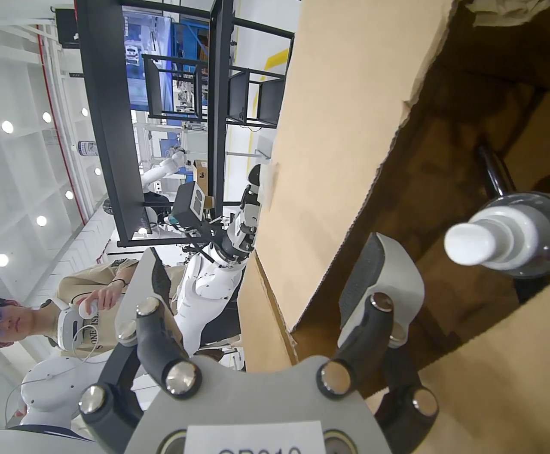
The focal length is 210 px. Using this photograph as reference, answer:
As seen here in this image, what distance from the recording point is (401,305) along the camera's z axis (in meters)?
0.08

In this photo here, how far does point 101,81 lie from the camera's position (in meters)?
0.51

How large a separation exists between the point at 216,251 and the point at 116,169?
19.60 inches

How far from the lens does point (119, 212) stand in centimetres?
63.7

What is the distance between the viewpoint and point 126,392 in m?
0.07

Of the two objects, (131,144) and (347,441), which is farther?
(131,144)

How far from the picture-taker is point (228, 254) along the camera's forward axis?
35.9 centimetres

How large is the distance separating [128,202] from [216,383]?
0.81 metres

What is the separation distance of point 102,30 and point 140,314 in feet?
2.55

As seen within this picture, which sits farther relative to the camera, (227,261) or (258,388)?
(227,261)

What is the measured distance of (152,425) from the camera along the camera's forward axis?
0.05m

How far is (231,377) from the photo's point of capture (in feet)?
0.19

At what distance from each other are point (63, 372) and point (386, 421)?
63.0 cm

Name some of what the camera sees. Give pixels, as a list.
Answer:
- white cap (491, 242)

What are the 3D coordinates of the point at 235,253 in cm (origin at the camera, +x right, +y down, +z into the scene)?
(-6.0, 5.0, 35.4)

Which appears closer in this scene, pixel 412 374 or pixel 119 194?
pixel 412 374

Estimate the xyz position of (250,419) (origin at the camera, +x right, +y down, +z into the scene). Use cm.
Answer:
(-0.5, 5.1, 5.3)

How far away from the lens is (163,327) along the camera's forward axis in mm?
72
